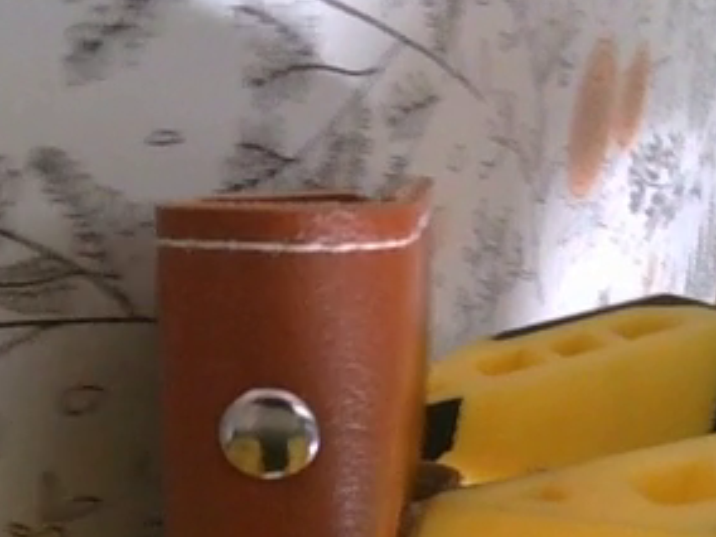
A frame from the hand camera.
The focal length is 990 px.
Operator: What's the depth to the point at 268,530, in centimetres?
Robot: around 6.8 cm
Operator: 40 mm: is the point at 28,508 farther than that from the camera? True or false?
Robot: true
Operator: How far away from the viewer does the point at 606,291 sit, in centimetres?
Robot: around 30.9 cm
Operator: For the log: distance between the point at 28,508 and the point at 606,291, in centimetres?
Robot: around 24.3 cm
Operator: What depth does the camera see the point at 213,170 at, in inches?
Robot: around 4.2 in
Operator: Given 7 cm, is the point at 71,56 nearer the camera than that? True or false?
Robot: false
